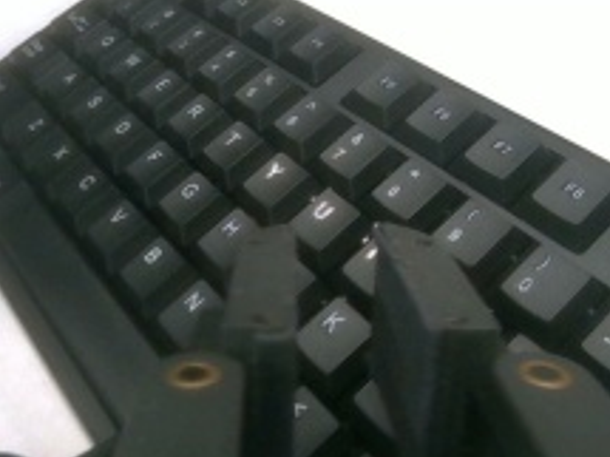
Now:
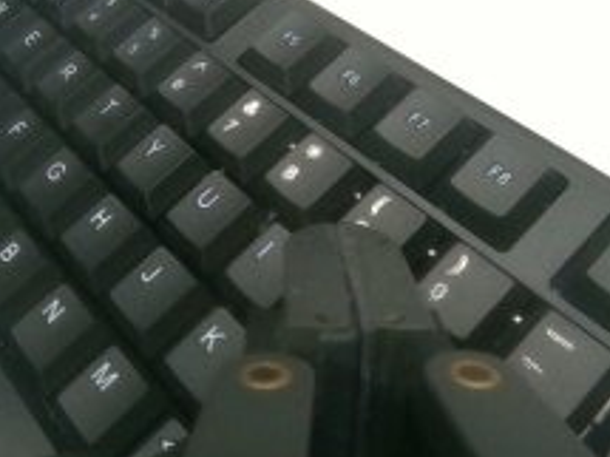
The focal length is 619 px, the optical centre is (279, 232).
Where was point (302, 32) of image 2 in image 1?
[397, 78]
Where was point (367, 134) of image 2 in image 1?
[457, 160]
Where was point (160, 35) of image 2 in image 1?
[274, 81]
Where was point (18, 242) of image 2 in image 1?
[160, 247]
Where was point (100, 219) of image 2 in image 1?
[231, 229]
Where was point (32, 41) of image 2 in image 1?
[162, 86]
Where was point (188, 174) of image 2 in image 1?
[305, 192]
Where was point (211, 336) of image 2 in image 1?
[332, 320]
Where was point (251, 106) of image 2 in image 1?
[356, 138]
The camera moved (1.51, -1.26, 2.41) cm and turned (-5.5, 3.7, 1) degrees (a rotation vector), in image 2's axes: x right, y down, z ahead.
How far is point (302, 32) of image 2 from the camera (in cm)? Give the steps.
Same point in image 1: (397, 78)
Lens distortion: small
With the camera's turn undone = (397, 78) rotated by (5.5, -3.7, -1) degrees = (356, 13)
Disparity in x = 356 - 302 = 54 px
Pixels from centre = 356 - 279 = 77 px
Depth = (focal length × move right - pixels from centre × move ahead) / disparity = (619 × 1.51 - 77 × 2.41) / 54 = (934.69 - 185.57) / 54 = 749.12 / 54 = 13.9 cm
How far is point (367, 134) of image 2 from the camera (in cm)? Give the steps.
Same point in image 1: (457, 160)
Lens distortion: small
With the camera's turn undone = (457, 160) rotated by (5.5, -3.7, -1) degrees = (415, 98)
Disparity in x = 415 - 367 = 48 px
Pixels from centre = 415 - 279 = 136 px
Depth = (focal length × move right - pixels from centre × move ahead) / disparity = (619 × 1.51 - 136 × 2.41) / 48 = (934.69 - 327.76) / 48 = 606.93 / 48 = 12.6 cm
